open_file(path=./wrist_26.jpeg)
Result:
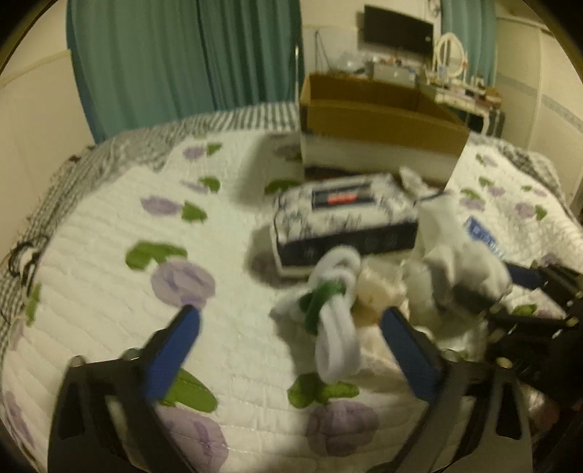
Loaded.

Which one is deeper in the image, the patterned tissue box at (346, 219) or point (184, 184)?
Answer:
point (184, 184)
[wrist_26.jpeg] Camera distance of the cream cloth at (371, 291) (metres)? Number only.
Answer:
0.135
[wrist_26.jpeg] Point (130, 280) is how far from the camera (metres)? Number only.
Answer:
0.119
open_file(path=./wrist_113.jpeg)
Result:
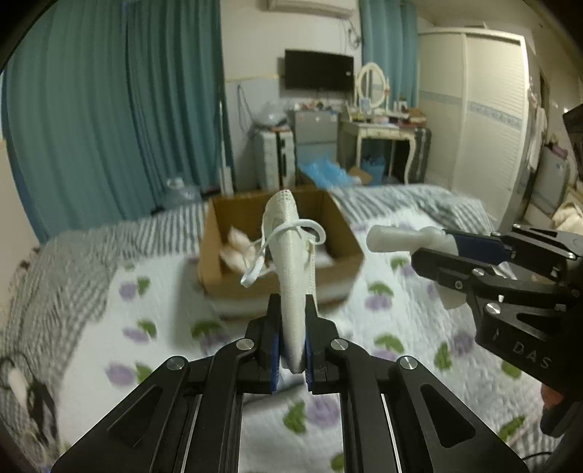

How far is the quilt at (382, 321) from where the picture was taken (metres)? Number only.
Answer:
0.318
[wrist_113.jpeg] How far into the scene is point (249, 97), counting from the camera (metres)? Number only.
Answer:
1.723
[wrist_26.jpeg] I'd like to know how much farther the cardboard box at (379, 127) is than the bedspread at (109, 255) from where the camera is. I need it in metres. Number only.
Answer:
0.082
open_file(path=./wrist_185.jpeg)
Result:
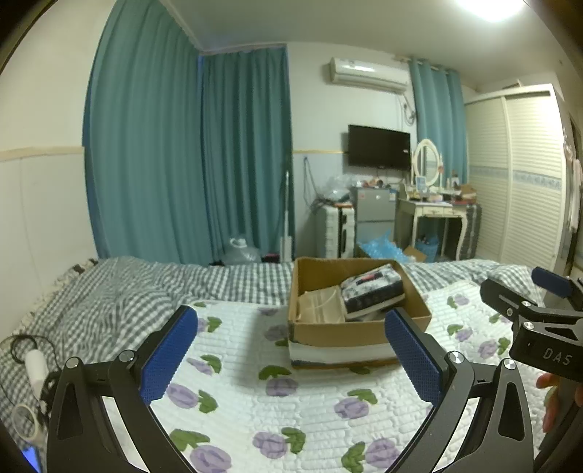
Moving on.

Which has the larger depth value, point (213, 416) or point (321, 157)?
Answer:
point (321, 157)
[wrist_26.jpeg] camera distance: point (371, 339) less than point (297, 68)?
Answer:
Yes
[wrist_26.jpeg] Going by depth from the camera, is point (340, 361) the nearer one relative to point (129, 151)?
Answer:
Yes
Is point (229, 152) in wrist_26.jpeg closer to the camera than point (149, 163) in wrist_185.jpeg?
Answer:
Yes
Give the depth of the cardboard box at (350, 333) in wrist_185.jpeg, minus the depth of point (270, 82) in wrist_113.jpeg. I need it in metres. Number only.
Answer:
-1.400
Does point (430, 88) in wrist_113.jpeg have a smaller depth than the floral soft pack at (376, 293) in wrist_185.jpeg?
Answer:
No
